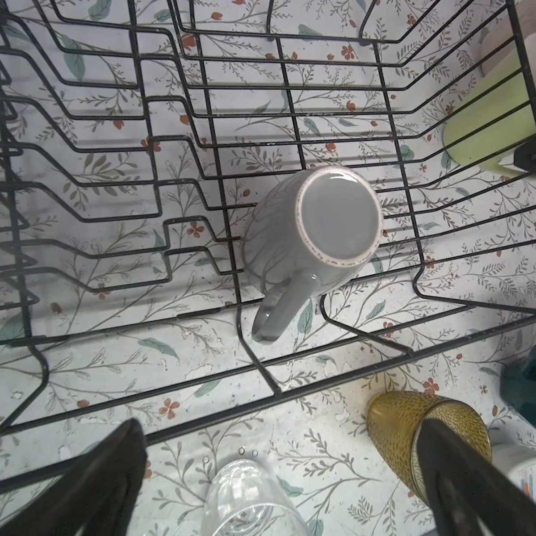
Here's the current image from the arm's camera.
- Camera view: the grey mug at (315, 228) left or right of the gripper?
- right
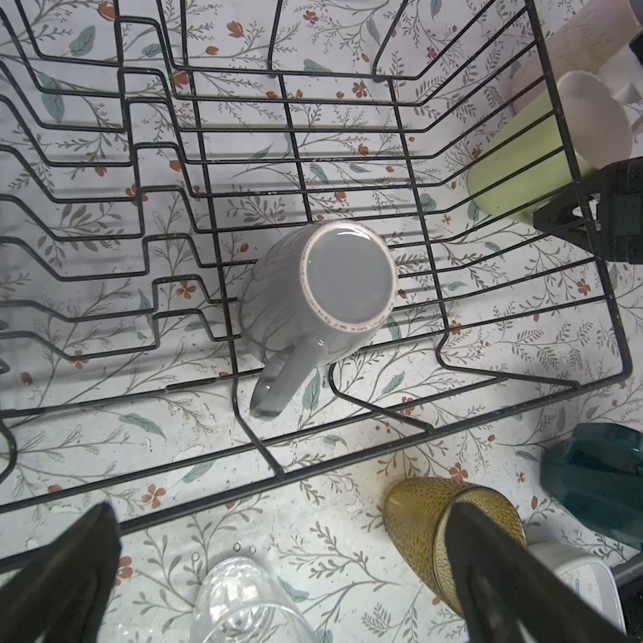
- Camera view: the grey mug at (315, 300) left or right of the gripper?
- right
